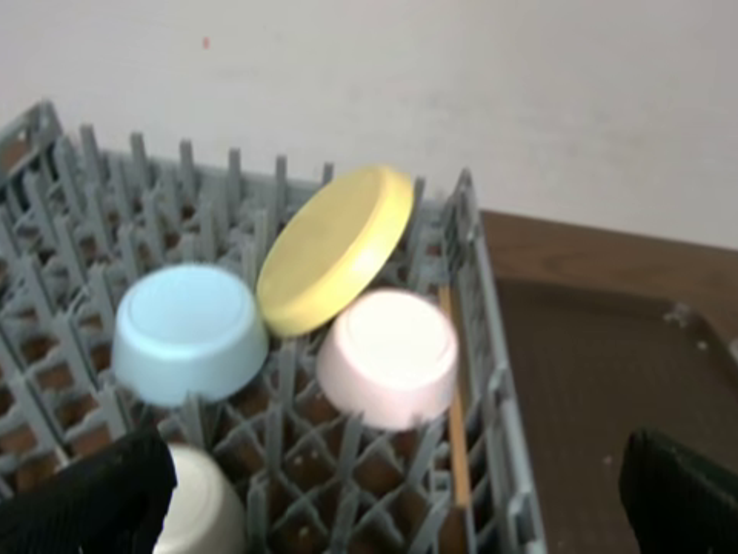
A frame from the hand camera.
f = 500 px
1. how far do I still have to push forward to be even with the yellow plate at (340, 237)
Roughly is fine.
30 cm
2. How far do I need to slide sideways to line up with the yellow plate? Roughly is fine.
left 4 cm
